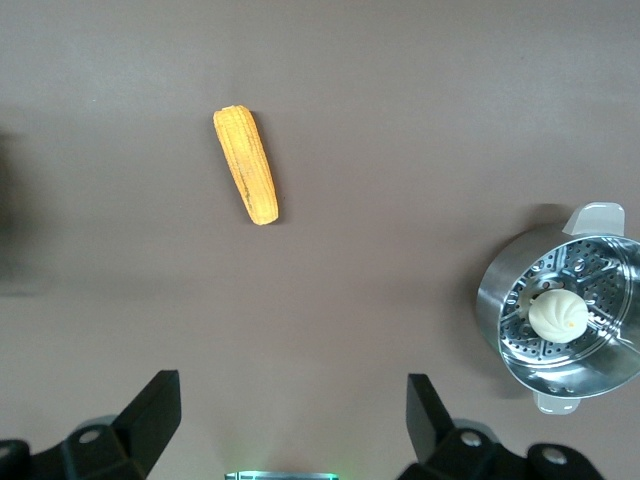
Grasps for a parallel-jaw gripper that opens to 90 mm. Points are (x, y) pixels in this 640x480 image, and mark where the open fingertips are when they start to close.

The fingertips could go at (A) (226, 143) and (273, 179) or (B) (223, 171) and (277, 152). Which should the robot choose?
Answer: B

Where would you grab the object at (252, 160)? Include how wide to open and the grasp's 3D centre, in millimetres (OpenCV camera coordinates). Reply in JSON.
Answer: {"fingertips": [[227, 173], [275, 158]], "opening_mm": 68, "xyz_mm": [-94, -100, 513]}

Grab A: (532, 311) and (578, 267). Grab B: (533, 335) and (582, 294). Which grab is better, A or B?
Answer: B

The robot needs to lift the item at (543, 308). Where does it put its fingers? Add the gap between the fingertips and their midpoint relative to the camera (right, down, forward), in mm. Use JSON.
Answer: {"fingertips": [[534, 336], [578, 290]], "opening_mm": 90, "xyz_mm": [340, 105, 560]}

